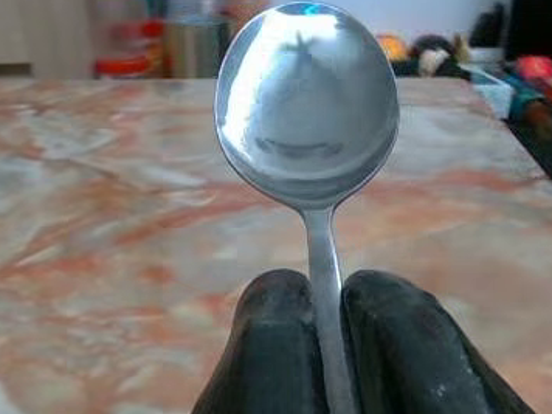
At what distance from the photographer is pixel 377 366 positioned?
2.85 inches

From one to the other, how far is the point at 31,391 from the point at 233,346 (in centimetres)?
23.5

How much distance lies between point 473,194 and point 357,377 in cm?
42.3

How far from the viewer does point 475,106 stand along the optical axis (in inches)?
28.05

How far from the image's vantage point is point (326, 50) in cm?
13.3

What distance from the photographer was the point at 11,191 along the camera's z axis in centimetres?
50.3

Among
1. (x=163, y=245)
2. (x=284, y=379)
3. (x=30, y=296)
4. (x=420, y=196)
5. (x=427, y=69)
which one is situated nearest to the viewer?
(x=284, y=379)

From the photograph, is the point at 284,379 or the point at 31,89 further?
the point at 31,89

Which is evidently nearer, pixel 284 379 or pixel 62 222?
pixel 284 379

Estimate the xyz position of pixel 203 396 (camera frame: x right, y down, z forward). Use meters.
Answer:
(-0.009, 0.023, 0.073)

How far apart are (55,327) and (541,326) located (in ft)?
0.822

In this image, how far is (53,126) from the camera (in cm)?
67.7

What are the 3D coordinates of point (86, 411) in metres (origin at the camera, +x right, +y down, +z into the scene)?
(-0.083, 0.089, 0.263)

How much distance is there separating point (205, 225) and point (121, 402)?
183 millimetres

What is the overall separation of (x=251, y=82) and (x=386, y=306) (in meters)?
0.067

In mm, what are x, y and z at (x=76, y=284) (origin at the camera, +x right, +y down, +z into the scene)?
(-119, 46, 364)

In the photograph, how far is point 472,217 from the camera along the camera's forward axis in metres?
0.436

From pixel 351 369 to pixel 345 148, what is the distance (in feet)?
0.189

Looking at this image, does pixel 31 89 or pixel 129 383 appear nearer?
pixel 129 383

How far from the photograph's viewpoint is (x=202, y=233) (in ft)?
1.392

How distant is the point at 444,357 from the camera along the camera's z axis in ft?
0.229

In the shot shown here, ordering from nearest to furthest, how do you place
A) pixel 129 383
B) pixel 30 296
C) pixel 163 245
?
pixel 129 383
pixel 30 296
pixel 163 245

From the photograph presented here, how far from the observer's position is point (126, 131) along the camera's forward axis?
2.137 ft
